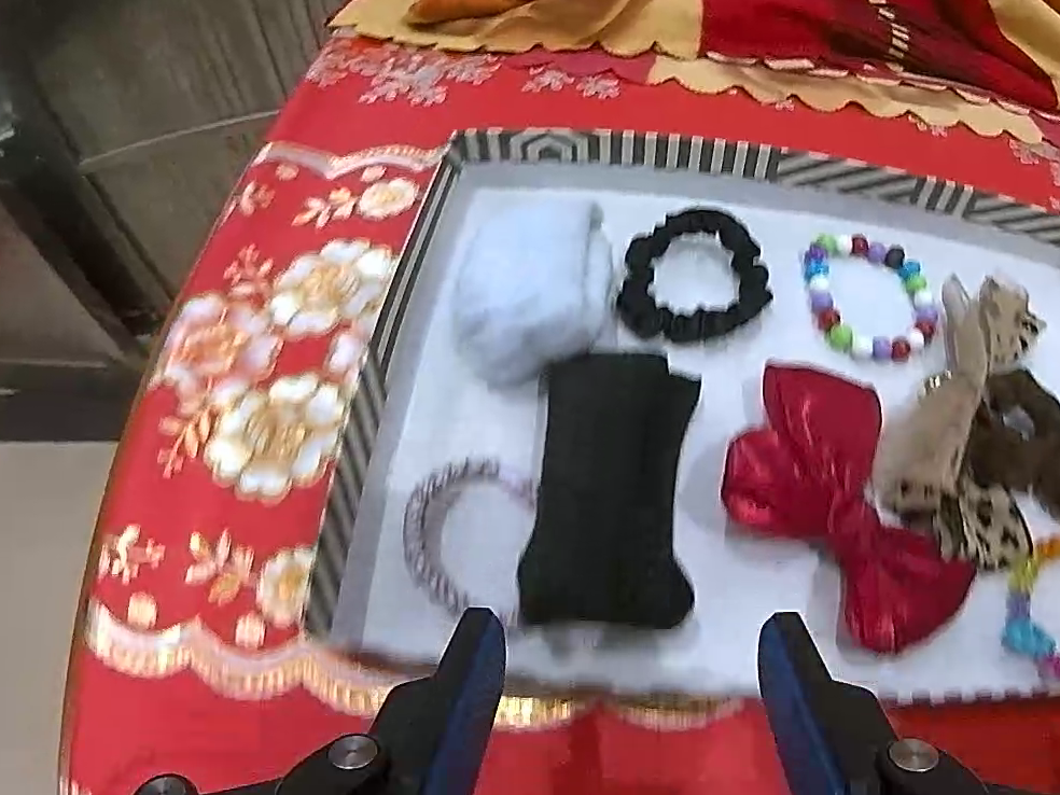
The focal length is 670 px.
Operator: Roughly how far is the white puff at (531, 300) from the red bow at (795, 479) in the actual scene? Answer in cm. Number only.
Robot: 10.6
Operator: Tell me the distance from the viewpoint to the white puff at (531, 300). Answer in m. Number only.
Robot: 0.218
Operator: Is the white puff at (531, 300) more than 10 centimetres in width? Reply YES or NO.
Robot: NO
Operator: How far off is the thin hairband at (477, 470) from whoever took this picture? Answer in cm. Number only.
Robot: 23.3
